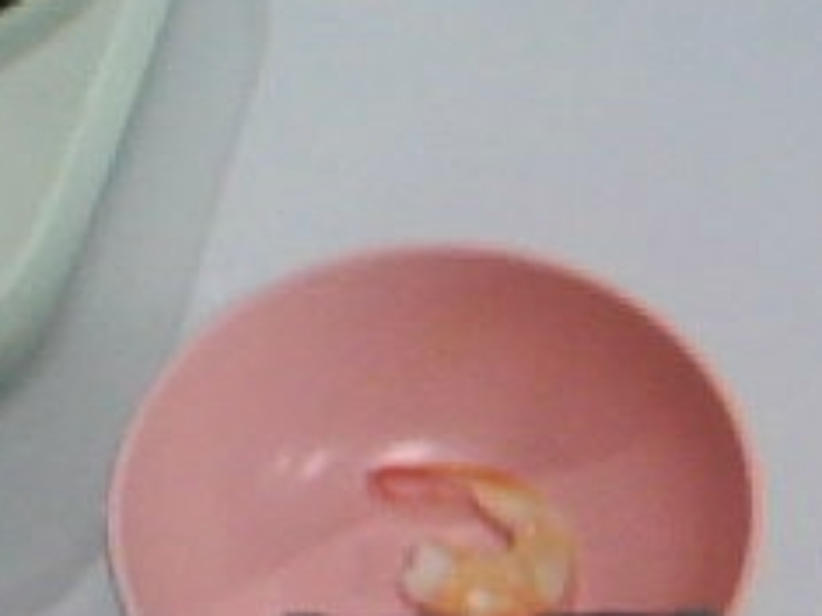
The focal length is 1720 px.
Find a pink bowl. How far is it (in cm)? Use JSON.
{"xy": [414, 355], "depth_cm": 40.9}
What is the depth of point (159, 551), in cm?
36.4
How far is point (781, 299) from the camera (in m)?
0.467
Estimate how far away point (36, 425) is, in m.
0.438
